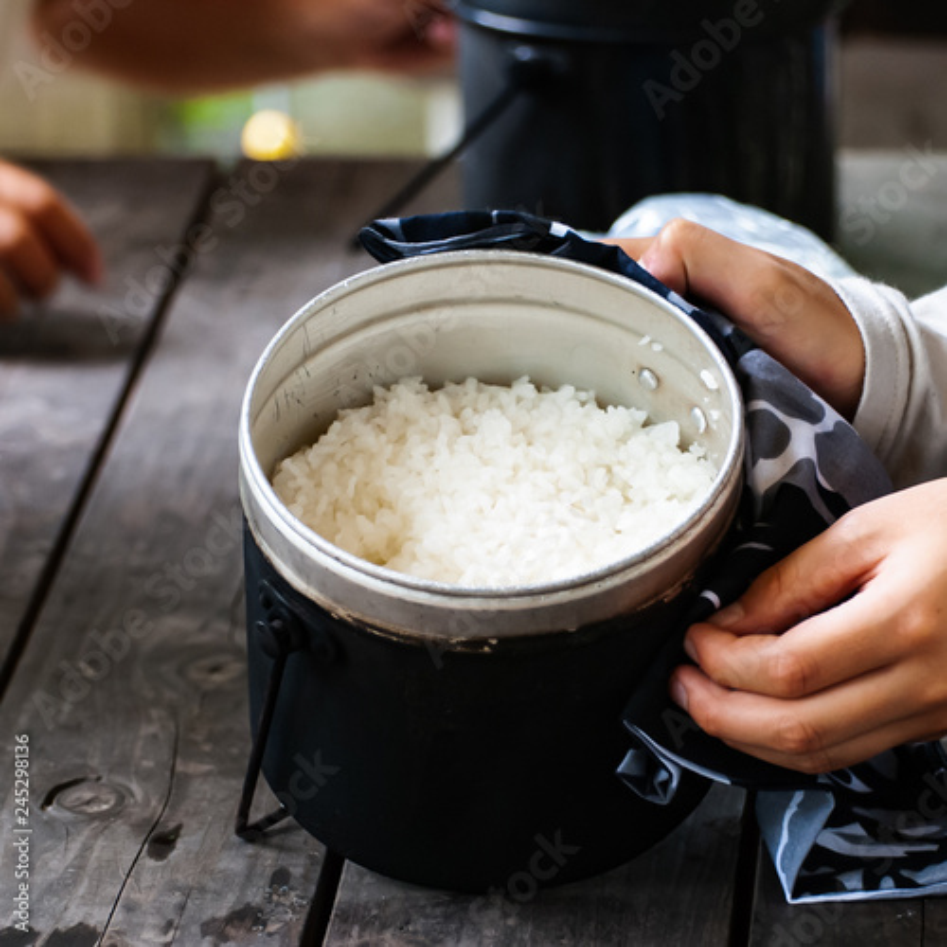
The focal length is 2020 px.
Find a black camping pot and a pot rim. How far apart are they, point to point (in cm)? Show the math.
Black camping pot: pixel (444, 660), depth ≈ 58.2 cm
Pot rim: pixel (444, 591), depth ≈ 56.7 cm
Difference in the image plane ≈ 2.0 cm
Depth difference = 58.2 - 56.7 = 1.5 cm
Distance = √(difference in the image plane² + depth difference²) = √(2.0² + 1.5²) = 2.5 cm
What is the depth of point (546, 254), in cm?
66.9
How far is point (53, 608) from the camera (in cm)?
76.3
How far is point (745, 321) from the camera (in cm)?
67.3
